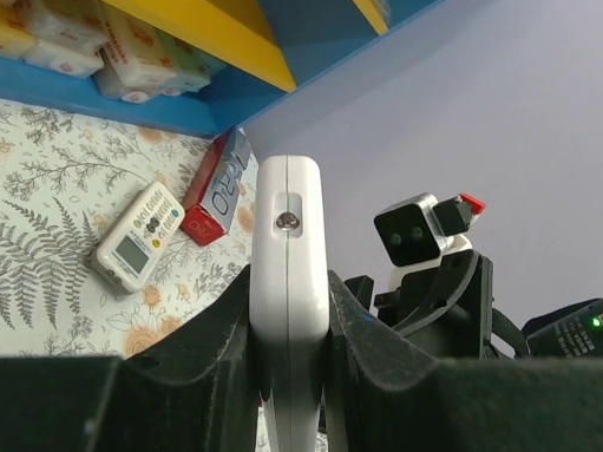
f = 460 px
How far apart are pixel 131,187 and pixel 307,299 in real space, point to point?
roughly 0.413 metres
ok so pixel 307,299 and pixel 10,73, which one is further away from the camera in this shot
pixel 10,73
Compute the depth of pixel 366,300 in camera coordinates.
roughly 0.297 metres
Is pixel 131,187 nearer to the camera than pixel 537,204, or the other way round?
pixel 131,187
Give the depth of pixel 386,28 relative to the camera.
roughly 0.546 metres
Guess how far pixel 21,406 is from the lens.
roughly 0.032 metres
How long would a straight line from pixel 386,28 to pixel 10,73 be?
roughly 0.397 metres
